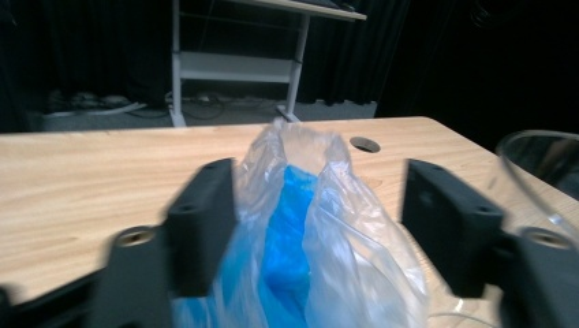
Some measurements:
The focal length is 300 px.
**Question:** I'd like to know which is nearer the camera: point (388, 28) or point (149, 111). Tell me briefly.
**Answer:** point (149, 111)

**Question:** Give the depth of point (165, 59) relative to the camera. In feet, please. Tell me briefly.
**Answer:** It's about 5.6 ft away.

**Question:** how far away is point (358, 37) from the camera in this shot
In feet, please. Tell me briefly.
**Answer:** 7.2 ft.

**Question:** Range to point (189, 70)? In feet, please. Tell me briefly.
**Answer:** That's 5.3 ft.

**Question:** In this picture, how far from the camera is point (161, 62)? In feet, please. Tell me briefly.
**Answer:** Its depth is about 5.6 ft.

**Question:** Estimate the true distance between point (165, 59) and point (189, 70). In feet, please. Tell me briefly.
**Answer:** The distance is about 0.7 ft.

**Question:** What depth would a depth sensor at the camera report for point (486, 176)? In feet, please. Tell me briefly.
**Answer:** Looks like 1.5 ft.

